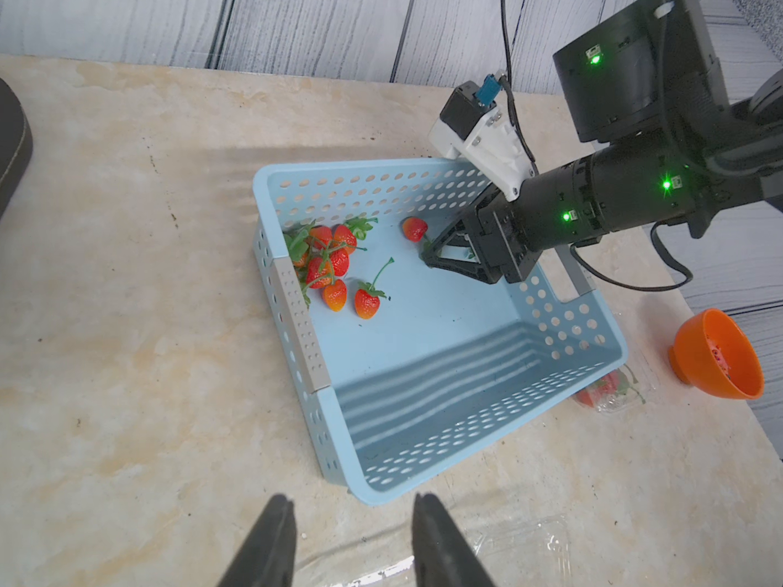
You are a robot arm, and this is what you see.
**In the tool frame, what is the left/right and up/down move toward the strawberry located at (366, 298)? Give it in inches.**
The sideways and vertical offset from the gripper's axis to the strawberry located at (366, 298) is 0.9 inches right and 2.4 inches down.

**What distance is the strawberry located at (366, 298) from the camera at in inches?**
About 12.3 inches from the camera.

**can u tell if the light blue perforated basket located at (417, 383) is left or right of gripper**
Confirmed: right.

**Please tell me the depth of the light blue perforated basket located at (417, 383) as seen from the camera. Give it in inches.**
Close to 12.7 inches.

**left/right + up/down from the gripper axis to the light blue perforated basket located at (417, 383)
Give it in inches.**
The in-plane displacement from the gripper axis to the light blue perforated basket located at (417, 383) amounts to 2.7 inches right and 5.0 inches down.

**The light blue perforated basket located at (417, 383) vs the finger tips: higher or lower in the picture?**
The light blue perforated basket located at (417, 383) is higher in the picture.

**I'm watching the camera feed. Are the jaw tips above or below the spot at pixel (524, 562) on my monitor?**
The jaw tips appear above the spot at pixel (524, 562) in the photo.

